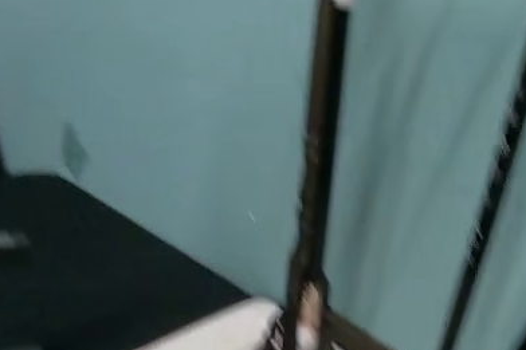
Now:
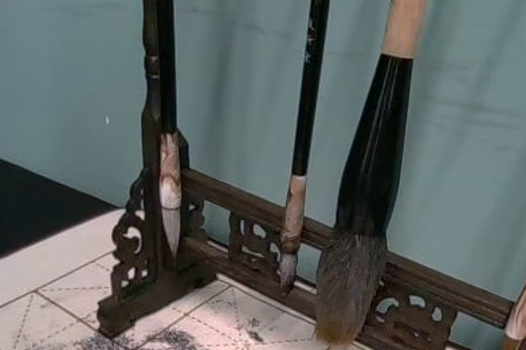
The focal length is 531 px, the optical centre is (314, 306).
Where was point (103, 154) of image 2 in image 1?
[245, 246]
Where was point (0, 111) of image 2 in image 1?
[158, 194]
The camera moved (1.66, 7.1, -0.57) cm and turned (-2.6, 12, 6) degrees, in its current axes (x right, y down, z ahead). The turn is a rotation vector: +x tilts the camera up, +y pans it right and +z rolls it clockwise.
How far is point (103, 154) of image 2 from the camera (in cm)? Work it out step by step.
In image 1: (245, 246)
Lens distortion: small
Corrected for the turn = (245, 246) rotated by (2.6, -12, -6) degrees = (119, 232)
Shift in y = 232 - 154 = 78 px
Pixels from centre = 232 - 306 = -74 px
Depth = (focal length · move down - pixels from centre · move ahead) / shift = (531 · 7.1 - (-74) · (-0.57)) / 78 = (3770.1 - 42.18) / 78 = 3727.92 / 78 = 47.8 cm
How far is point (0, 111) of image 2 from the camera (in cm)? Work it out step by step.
In image 1: (158, 194)
Lens distortion: small
Corrected for the turn = (158, 194) rotated by (2.6, -12, -6) degrees = (11, 182)
Shift in y = 182 - 111 = 71 px
Pixels from centre = 182 - 306 = -124 px
Depth = (focal length · move down - pixels from centre · move ahead) / shift = (531 · 7.1 - (-124) · (-0.57)) / 71 = (3770.1 - 70.68) / 71 = 3699.42 / 71 = 52.1 cm
